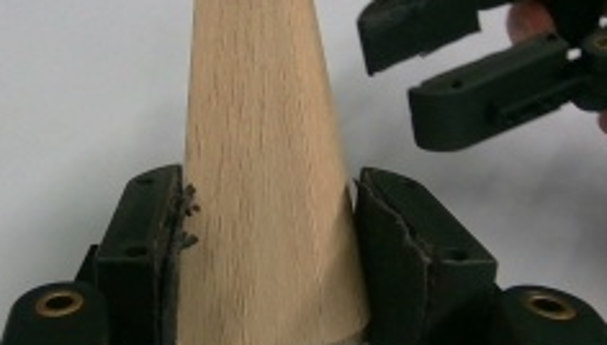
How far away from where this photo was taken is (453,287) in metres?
0.07

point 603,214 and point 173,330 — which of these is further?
point 603,214

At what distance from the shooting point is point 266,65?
0.11 m

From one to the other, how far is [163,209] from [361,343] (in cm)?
3.5

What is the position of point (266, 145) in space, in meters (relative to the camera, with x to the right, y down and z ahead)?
(-0.007, -0.004, 0.094)

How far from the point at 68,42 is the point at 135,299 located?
0.838 ft

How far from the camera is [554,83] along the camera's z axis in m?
0.16

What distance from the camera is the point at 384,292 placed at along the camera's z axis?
0.263ft

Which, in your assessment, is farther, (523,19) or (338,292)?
(523,19)

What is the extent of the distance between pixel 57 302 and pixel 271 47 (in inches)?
2.66

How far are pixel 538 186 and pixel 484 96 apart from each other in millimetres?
175

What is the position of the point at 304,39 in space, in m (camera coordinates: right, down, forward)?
(0.000, -0.027, 0.117)

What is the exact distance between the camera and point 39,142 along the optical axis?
0.768 ft

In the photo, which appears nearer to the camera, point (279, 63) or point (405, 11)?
point (279, 63)

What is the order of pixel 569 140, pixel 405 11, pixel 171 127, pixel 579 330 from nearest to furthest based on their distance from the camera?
1. pixel 579 330
2. pixel 405 11
3. pixel 171 127
4. pixel 569 140

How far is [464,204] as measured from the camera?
11.13 inches

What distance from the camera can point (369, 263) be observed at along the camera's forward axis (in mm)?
85

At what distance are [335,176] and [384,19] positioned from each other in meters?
0.10

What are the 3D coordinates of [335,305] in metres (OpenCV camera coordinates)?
(0.004, 0.018, 0.078)

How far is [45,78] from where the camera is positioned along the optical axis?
261 millimetres

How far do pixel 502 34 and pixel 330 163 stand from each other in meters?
0.34

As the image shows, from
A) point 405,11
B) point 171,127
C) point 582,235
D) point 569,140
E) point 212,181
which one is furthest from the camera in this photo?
point 569,140

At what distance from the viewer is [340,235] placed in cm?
8.5
